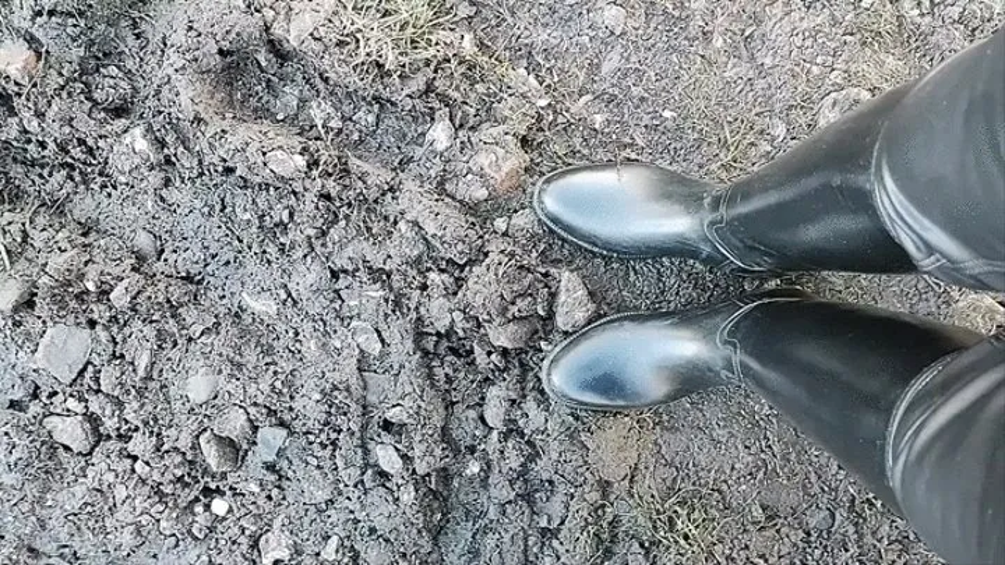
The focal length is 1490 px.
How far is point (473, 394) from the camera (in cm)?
150.8
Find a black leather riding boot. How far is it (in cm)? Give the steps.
Position in the image: (765, 359)
Edge pixels: (552, 355), (974, 342)
Span in pixels = sqrt((974 - 552)**2 + (355 - 342)**2) = 422 px
Actual span ~ 37.6 cm
Distance from the camera = focal length * actual span / span in pixels = 1490 * 37.6 / 422 = 132.8 cm
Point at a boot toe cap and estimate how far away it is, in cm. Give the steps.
Position in the image: (621, 208)
Edge pixels: (533, 201), (700, 214)
Span in pixels = sqrt((700 - 533)**2 + (214 - 201)**2) = 168 px
Actual span ~ 16.6 cm
Distance from the camera = focal length * actual span / span in pixels = 1490 * 16.6 / 168 = 147.2 cm
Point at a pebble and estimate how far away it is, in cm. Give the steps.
Position in the image: (63, 352)
Edge pixels: (50, 373), (78, 328)
Span in pixels = sqrt((78 - 50)**2 + (373 - 328)**2) = 53 px
Actual span ~ 5.1 cm
Distance from the camera = focal length * actual span / span in pixels = 1490 * 5.1 / 53 = 143.4 cm
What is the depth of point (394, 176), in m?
1.508
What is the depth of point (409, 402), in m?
1.478
